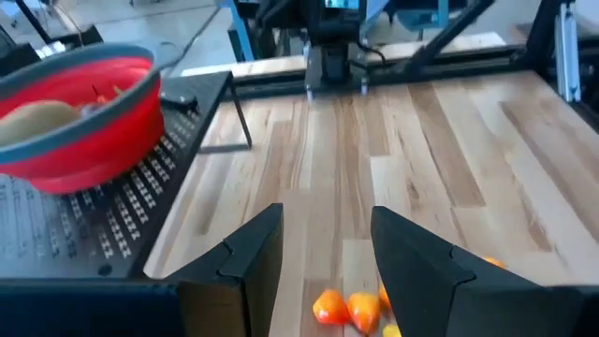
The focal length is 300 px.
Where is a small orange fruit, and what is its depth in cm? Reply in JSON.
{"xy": [362, 303], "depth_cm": 28.6}
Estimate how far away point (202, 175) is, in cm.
49.8
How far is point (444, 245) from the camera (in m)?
0.074
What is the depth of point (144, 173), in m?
0.303
